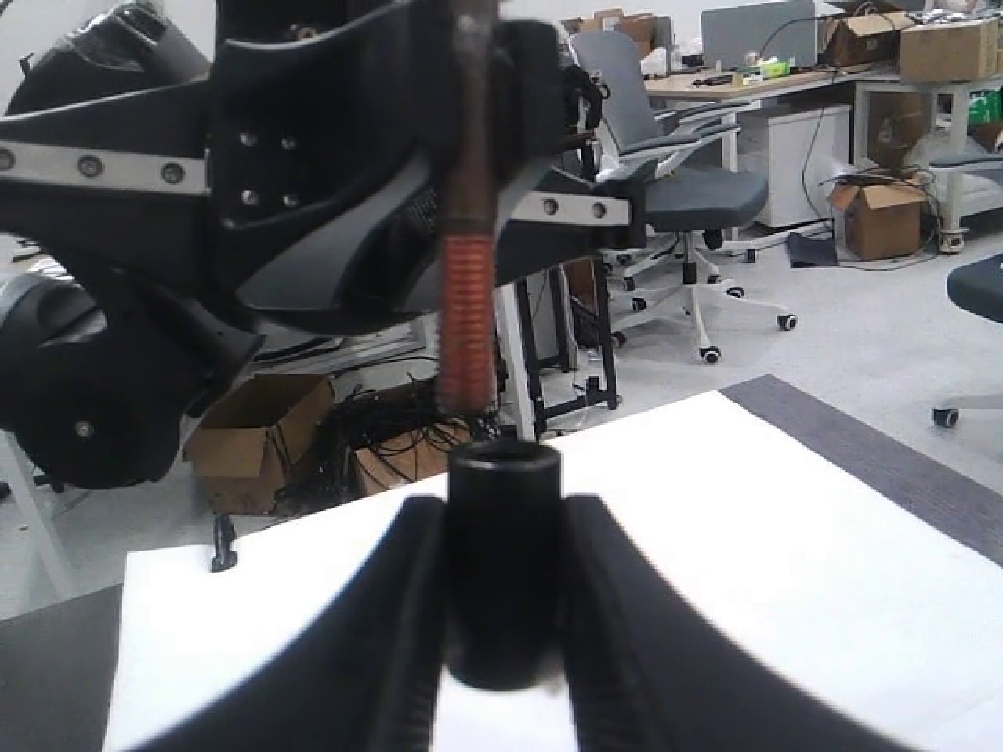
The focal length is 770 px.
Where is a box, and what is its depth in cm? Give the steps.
Pixel: (248, 447)
Edge pixels: (209, 500), (311, 376)
Span in pixels = √((311 - 209)² + (500 - 376)²) = 161 px
Physical span ≈ 44.7 cm
Depth = focal length · physical span / span in pixels = 770 · 44.7 / 161 = 213.8 cm
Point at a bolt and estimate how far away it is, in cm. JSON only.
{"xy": [173, 173], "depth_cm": 16.2}
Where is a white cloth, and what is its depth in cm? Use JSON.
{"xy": [875, 611], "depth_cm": 51.3}
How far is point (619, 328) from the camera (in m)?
2.829
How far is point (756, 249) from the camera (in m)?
3.473
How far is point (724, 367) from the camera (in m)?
2.484
